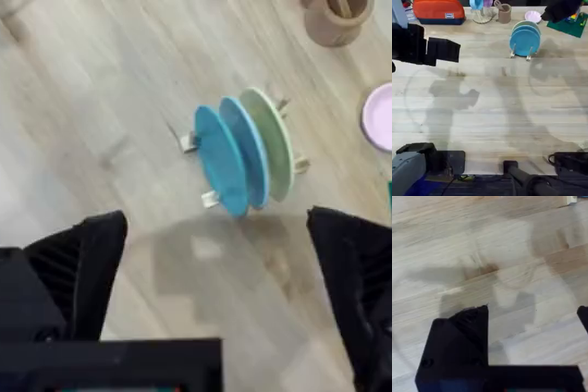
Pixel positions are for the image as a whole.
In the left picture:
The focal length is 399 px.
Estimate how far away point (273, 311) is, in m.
0.461
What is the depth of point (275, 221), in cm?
46.3
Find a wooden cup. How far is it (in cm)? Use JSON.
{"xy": [336, 20], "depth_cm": 41.4}
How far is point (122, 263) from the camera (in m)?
0.449
